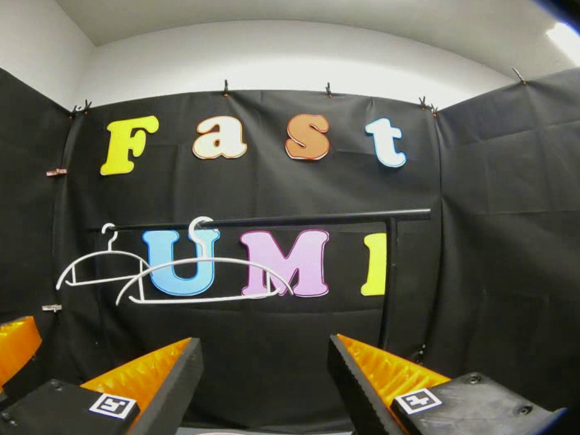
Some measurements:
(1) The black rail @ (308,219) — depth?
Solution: 43.7 centimeters
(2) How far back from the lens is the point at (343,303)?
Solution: 102.1 centimeters
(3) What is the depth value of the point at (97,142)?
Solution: 95.7 centimeters
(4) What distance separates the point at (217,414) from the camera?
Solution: 88.1 centimeters
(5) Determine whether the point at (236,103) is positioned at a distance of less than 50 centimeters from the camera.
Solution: no
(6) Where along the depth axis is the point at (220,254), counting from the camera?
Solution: 98.2 centimeters
